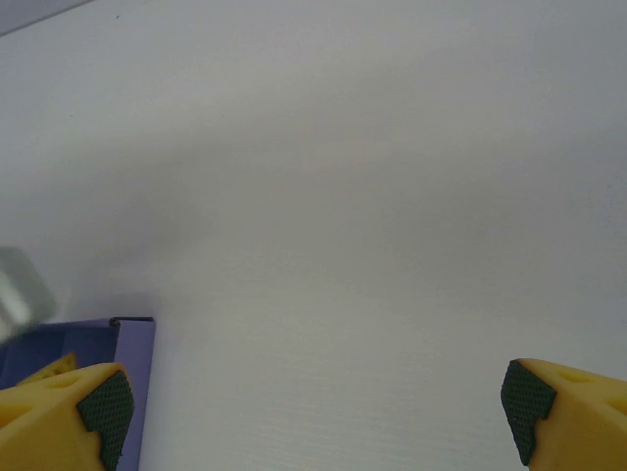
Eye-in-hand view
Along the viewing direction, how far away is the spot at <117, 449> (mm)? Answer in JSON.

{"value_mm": 88}

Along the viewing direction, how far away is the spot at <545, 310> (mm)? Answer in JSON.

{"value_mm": 213}

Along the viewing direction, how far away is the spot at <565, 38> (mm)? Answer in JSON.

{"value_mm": 257}

